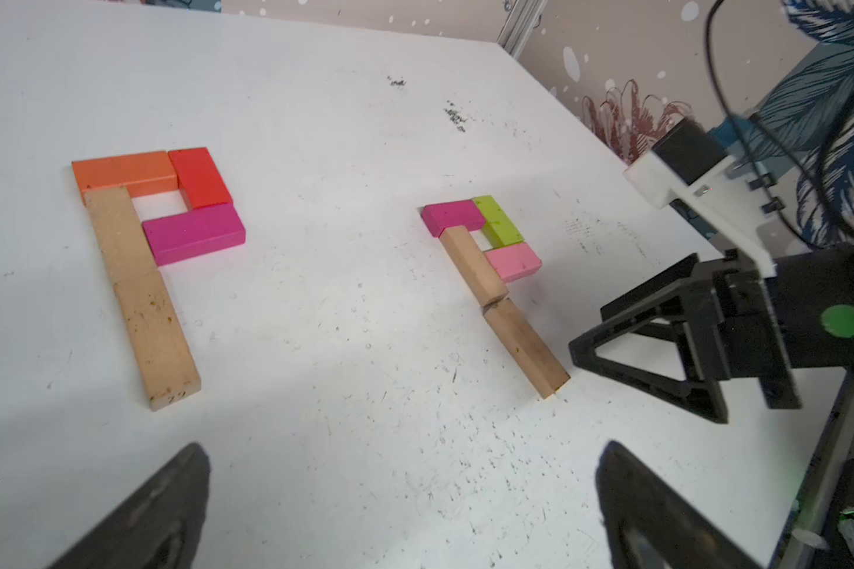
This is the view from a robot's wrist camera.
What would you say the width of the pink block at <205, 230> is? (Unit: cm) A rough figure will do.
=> Approximately 3 centimeters
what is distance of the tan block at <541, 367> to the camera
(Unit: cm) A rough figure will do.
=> Approximately 31 centimeters
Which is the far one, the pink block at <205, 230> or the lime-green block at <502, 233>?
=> The lime-green block
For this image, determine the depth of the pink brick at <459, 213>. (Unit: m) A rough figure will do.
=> Approximately 0.39 meters
